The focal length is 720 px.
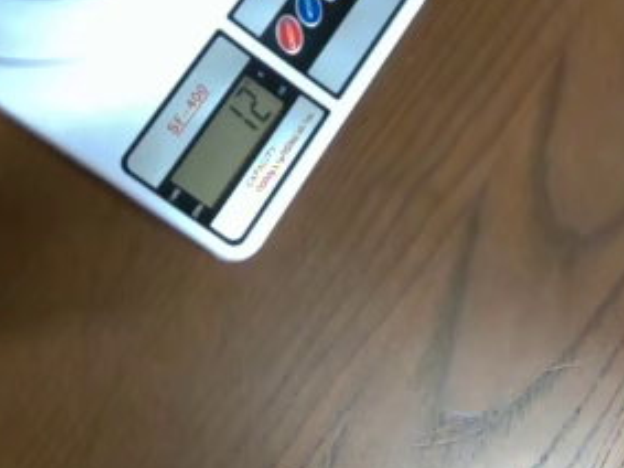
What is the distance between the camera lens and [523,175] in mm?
315

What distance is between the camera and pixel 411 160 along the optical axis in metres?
0.308

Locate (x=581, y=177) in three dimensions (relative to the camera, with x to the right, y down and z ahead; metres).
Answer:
(0.119, -0.025, 0.319)

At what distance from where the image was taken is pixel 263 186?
27.9 centimetres

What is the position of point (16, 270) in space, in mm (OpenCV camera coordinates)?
(-115, 14, 276)

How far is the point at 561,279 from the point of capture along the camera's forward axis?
0.311 m

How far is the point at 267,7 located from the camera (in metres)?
0.285

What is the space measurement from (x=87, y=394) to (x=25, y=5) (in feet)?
0.477

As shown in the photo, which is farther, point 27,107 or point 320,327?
point 320,327

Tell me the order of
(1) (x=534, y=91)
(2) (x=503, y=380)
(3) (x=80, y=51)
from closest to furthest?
(3) (x=80, y=51) → (2) (x=503, y=380) → (1) (x=534, y=91)

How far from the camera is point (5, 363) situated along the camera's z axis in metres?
0.271

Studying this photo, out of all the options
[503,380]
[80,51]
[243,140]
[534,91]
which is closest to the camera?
[80,51]

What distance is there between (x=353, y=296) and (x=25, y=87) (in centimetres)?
15.1

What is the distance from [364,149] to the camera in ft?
1.001

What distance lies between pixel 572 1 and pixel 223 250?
0.201 meters

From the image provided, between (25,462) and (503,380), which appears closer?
(25,462)

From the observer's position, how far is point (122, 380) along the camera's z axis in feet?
0.909

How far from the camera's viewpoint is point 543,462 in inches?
11.75

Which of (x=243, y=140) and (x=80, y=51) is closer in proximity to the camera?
(x=80, y=51)

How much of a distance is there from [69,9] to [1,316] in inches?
4.65

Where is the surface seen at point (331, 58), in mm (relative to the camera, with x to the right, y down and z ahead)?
(8, -72, 290)

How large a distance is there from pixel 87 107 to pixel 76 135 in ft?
0.038

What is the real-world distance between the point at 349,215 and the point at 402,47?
8.0 centimetres
